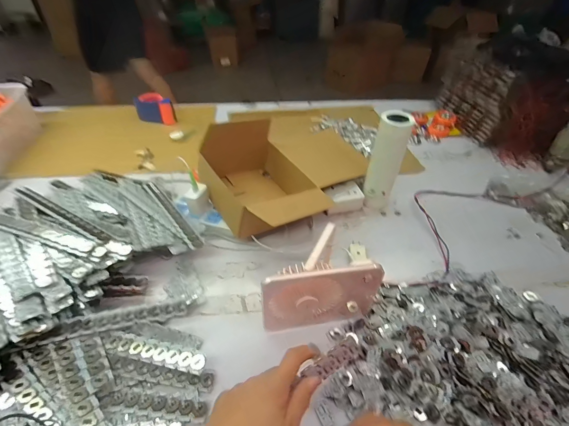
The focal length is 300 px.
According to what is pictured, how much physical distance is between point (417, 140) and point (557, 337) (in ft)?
2.133

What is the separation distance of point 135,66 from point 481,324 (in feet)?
8.343

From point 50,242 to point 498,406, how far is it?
0.694 metres

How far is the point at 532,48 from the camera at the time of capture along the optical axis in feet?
2.661

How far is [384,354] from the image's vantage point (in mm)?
437

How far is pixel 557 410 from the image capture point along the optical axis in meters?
0.392

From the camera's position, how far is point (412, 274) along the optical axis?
1.913 feet

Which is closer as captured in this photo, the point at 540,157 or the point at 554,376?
the point at 554,376

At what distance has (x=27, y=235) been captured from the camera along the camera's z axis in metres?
0.494

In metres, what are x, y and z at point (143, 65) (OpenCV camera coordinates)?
(-1.007, -1.061, 2.144)

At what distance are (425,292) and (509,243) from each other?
0.261m

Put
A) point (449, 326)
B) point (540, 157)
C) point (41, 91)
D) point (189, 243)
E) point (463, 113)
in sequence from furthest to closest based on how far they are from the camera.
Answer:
point (41, 91) → point (463, 113) → point (540, 157) → point (189, 243) → point (449, 326)

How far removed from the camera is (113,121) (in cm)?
101.2

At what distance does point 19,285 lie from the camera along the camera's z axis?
17.03 inches

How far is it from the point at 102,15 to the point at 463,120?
7.561 feet

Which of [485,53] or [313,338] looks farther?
[485,53]

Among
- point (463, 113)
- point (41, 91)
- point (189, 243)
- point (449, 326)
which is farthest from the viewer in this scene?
point (41, 91)

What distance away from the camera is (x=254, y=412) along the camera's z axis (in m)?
0.286

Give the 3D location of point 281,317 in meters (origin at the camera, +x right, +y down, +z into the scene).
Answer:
(-0.005, 0.161, 0.460)

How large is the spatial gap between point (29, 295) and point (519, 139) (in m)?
1.210

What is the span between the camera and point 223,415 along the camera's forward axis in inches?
11.29

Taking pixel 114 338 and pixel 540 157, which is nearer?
pixel 114 338

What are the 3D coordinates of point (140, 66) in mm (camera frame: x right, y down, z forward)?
(-1046, -1070, 2177)
